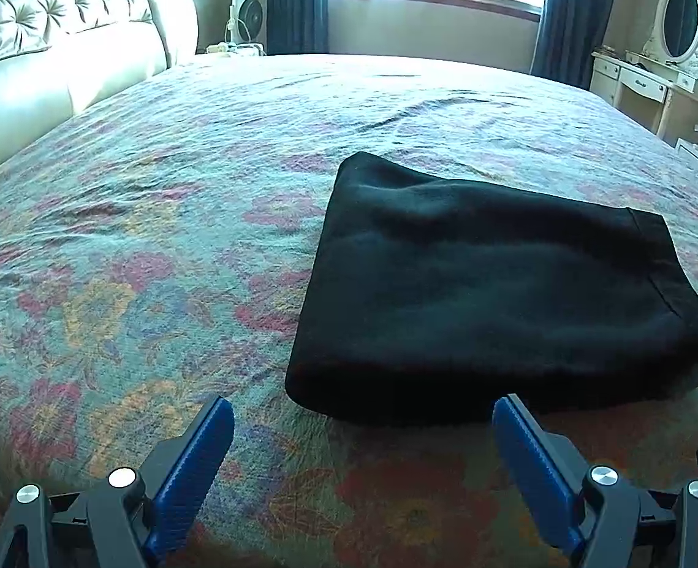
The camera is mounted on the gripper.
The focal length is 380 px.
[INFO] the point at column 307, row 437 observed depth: 18.9 centimeters.
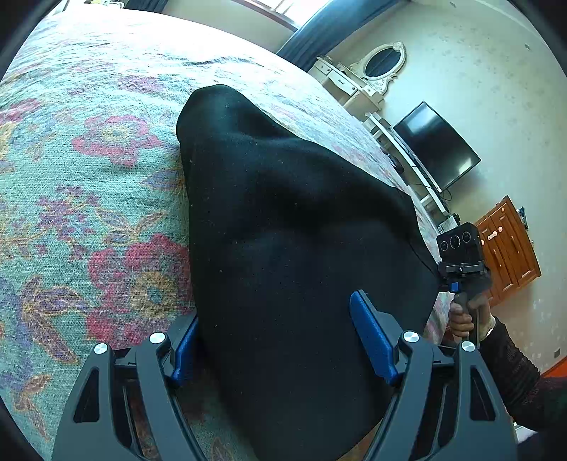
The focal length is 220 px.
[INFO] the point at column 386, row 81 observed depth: 208.7 centimeters.
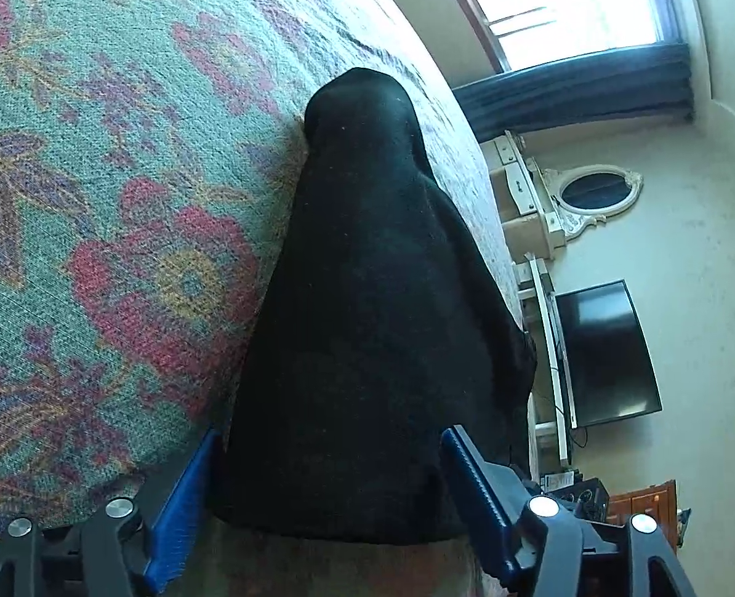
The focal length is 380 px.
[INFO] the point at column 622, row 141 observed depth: 293.3 centimeters.
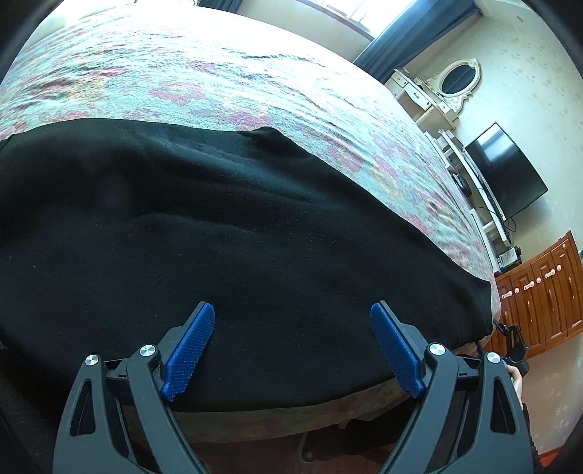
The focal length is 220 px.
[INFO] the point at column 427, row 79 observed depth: 221.5 centimeters.
